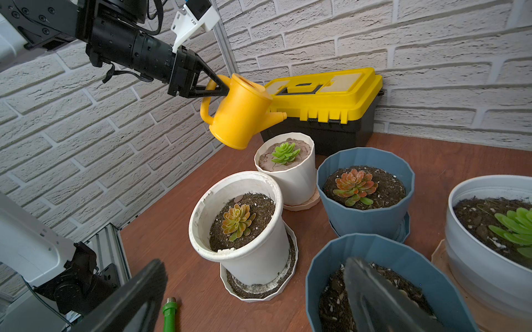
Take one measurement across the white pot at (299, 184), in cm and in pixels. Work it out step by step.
Actual size ≈ 17.6 cm
Edge pixels: (282, 134), (289, 209)
Apparent size = sqrt((289 - 282)^2 + (209 - 134)^2) = 75 px
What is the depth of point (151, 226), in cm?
60.0
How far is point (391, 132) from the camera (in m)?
0.565
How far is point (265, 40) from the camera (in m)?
0.672
